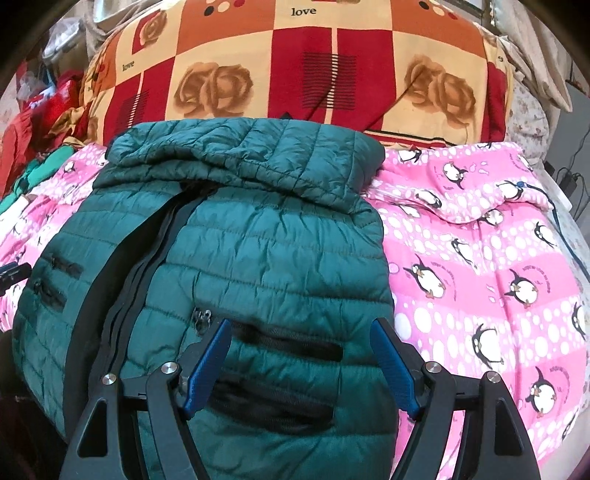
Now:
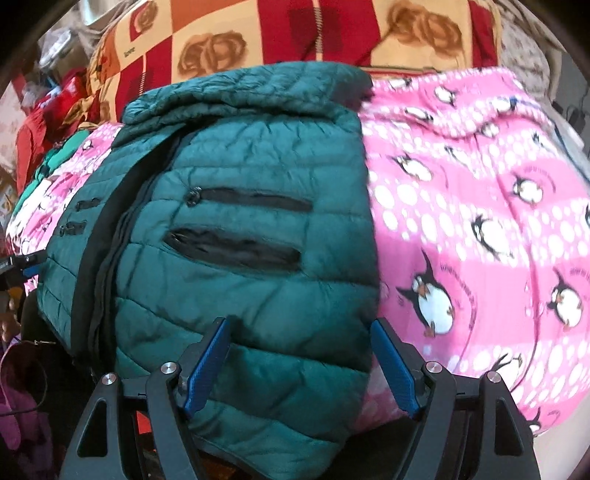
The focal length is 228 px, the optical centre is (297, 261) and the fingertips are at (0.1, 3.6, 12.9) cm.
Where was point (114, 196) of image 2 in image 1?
[98, 283]
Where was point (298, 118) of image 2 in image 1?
[314, 208]
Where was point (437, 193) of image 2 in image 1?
[448, 312]
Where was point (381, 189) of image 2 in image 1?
[401, 317]
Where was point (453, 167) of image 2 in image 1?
[460, 269]
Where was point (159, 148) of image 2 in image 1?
[149, 221]
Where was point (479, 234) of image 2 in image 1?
[477, 347]
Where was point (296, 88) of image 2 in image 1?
[315, 168]
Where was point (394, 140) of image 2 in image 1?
[407, 238]
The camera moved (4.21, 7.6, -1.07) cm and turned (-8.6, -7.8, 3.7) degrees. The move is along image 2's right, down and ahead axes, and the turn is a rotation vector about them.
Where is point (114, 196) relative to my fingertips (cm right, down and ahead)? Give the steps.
Match in image 1: (98, 283)
Lens distortion: too large to triangulate
Estimated depth ≈ 18.0 cm
Right of the camera ≈ -19.7 cm
Down from the camera ≈ -7.0 cm
From the fingertips = (right, down, depth) - fingertips = (-19.7, -7.0, 18.0) - (0.1, 3.6, 12.9) = (-19.8, -10.6, 5.1) cm
Between the fingers? no
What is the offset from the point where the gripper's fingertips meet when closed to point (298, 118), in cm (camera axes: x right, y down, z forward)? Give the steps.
Match in image 1: (314, 208)
Lens distortion: too large to triangulate
Estimated depth ≈ 22.3 cm
Right of the camera ≈ 0.2 cm
Down from the camera ≈ -16.3 cm
From the fingertips = (right, down, depth) - fingertips = (0.2, -16.3, 22.3) - (0.1, 3.6, 12.9) = (0.1, -19.9, 9.4) cm
Between the fingers? no
